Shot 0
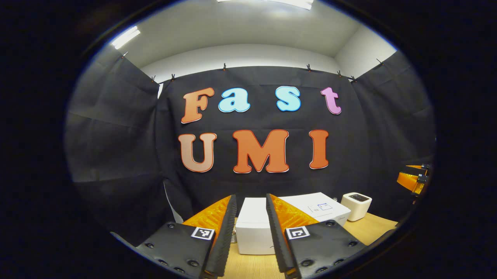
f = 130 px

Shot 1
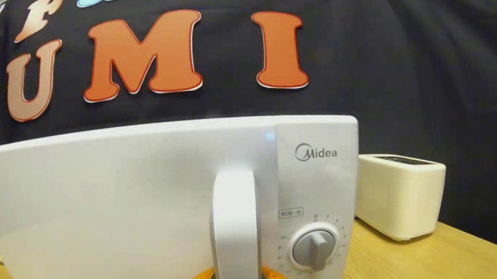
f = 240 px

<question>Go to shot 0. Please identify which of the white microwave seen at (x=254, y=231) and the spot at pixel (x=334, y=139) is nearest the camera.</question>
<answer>white microwave seen at (x=254, y=231)</answer>
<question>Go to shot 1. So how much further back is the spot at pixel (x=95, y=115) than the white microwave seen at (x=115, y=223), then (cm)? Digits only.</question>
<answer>50.3</answer>
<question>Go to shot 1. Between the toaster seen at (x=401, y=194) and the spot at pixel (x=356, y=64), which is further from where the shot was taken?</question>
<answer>spot at pixel (x=356, y=64)</answer>
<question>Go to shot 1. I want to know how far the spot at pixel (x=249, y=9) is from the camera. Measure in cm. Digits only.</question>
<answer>71.2</answer>
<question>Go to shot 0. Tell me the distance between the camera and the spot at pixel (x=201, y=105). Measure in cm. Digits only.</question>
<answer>93.0</answer>
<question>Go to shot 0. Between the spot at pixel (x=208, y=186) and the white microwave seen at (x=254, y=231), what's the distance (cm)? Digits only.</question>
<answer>62.7</answer>
